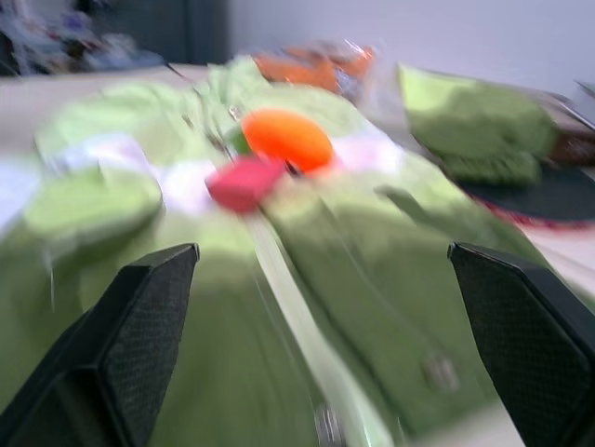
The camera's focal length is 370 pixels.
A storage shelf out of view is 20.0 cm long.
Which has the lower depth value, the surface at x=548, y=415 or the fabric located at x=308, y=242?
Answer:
The surface at x=548, y=415.
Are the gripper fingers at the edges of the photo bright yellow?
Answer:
No, the gripper fingers are black.
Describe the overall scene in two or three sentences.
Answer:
A green garment with a light strip down its front is spread out on a pale surface, with a bright orange rounded object and a pinkish-red block resting on it. More green cloth and some orange items in what looks like clear plastic sit farther back. Two dark gripper fingers reach in from the lower left and right, and the picture is rather blurry.
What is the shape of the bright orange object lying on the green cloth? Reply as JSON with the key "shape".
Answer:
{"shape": "oval"}
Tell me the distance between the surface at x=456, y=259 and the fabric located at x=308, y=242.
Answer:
Approx. 15 centimetres.
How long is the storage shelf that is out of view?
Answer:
20.0 cm long
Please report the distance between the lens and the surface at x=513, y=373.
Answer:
Approx. 7 centimetres.
